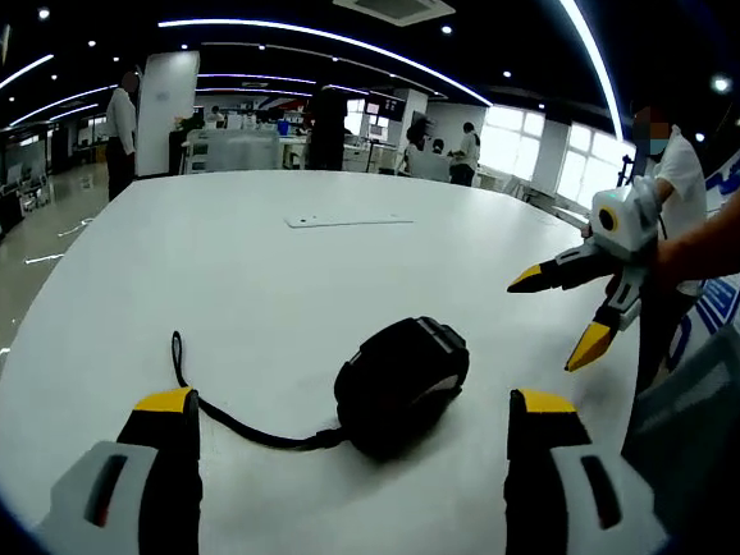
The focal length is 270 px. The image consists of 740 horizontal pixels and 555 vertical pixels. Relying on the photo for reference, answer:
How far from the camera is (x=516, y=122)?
15.939ft

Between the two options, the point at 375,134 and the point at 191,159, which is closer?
the point at 191,159

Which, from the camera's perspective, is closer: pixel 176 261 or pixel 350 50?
pixel 176 261

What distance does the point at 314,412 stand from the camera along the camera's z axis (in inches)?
6.89

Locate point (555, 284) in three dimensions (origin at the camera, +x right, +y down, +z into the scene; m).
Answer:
(0.199, 0.009, 0.241)

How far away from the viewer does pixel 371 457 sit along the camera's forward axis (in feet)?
0.496

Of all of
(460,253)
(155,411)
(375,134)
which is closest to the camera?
(155,411)

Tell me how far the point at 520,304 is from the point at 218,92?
25.173ft

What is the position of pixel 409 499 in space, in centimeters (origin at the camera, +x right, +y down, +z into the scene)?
(2.5, 14.0, 12.5)

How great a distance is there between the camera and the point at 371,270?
37.7cm

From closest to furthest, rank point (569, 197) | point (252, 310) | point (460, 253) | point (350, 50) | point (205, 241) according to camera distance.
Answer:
point (252, 310)
point (205, 241)
point (460, 253)
point (350, 50)
point (569, 197)

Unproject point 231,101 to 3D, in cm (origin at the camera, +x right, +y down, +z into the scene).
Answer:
(-356.0, -449.9, 514.2)

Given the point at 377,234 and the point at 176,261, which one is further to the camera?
the point at 377,234

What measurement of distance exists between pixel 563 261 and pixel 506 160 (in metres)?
6.521

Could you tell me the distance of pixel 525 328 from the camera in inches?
12.32

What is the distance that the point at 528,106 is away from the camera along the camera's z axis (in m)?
4.418

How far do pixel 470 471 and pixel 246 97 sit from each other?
25.288ft

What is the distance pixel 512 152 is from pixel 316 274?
6.560 meters

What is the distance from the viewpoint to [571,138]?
391.5 cm

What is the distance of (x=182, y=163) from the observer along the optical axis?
7.678 feet

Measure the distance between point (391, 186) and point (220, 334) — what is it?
902mm

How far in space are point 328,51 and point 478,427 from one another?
19.326 ft

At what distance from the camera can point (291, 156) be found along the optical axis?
3.182 meters
